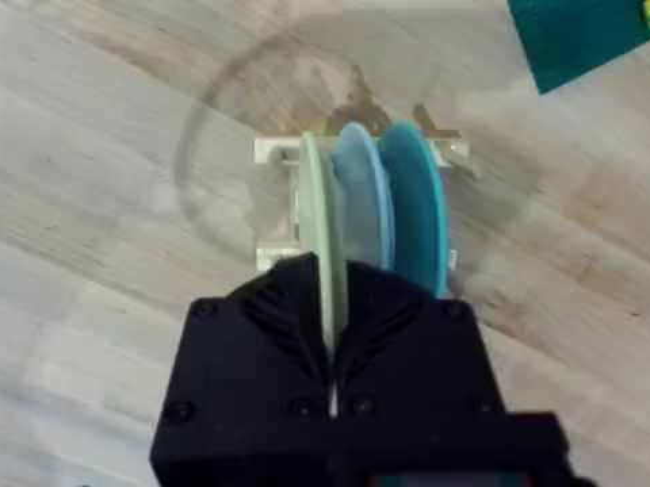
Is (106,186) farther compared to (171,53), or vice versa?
(106,186)

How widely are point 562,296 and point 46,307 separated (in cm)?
34.8

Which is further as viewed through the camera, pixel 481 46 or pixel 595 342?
pixel 595 342

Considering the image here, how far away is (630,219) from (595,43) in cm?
11.8

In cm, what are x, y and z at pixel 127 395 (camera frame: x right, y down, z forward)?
(-13.9, 10.8, 35.2)

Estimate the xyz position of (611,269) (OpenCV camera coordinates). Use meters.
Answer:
(0.196, 0.018, 0.339)

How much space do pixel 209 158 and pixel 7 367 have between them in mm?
204

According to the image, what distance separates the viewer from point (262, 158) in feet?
0.933

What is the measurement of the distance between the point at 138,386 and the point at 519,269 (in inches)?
10.84

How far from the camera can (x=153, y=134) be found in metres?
0.292

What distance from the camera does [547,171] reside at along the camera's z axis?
313mm

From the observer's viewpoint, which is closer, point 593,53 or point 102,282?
point 593,53

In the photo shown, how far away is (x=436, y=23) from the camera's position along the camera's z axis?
11.01 inches

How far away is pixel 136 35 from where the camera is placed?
27.4 cm

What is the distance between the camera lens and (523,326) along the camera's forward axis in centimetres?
35.0

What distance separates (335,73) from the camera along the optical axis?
11.27 inches

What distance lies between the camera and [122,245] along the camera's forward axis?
12.37 inches
